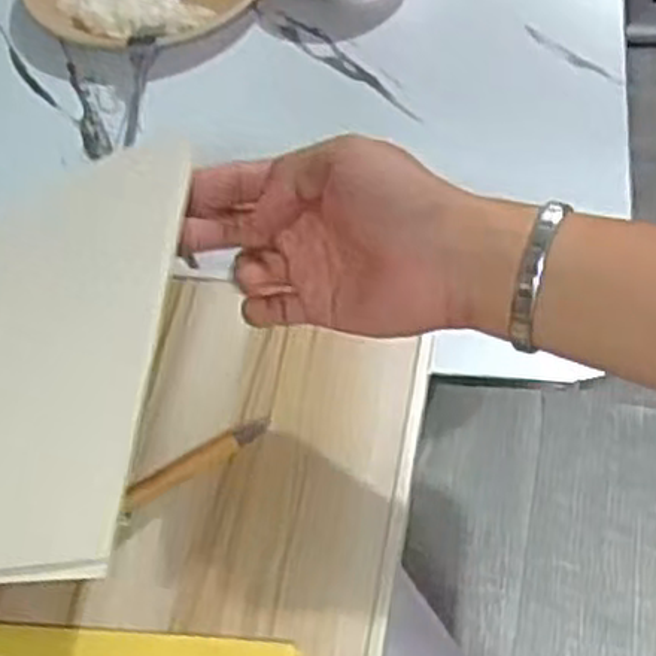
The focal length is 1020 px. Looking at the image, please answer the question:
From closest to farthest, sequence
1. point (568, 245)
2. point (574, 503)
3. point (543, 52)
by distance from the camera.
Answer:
point (568, 245) → point (543, 52) → point (574, 503)

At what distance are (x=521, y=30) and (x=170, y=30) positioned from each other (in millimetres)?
291

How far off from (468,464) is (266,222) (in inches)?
36.04

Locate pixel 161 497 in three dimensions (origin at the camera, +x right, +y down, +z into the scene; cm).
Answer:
(-8.3, 8.5, 51.3)

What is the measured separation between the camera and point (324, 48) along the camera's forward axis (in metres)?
0.869

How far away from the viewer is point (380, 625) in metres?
0.457

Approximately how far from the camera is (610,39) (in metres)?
0.837

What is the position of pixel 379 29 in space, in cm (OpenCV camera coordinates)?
(4.3, -24.4, 85.8)

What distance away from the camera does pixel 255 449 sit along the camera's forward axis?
1.720ft

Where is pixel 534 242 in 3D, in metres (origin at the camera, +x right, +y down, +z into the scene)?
(0.084, -0.035, 0.412)

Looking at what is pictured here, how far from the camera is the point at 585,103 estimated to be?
2.731ft

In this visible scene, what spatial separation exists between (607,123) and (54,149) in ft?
1.459

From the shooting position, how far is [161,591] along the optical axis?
19.04 inches

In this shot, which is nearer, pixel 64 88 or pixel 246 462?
pixel 246 462

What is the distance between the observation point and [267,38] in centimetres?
87.7

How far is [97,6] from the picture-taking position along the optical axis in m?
0.901

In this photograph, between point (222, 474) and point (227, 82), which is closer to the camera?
point (222, 474)

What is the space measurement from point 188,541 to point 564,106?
51.1 centimetres

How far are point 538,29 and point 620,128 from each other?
0.349 ft

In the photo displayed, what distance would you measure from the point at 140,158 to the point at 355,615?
472 millimetres

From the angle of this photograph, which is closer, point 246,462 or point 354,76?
point 246,462

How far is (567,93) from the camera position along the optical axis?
832 mm

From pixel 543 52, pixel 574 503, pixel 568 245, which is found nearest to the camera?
pixel 568 245
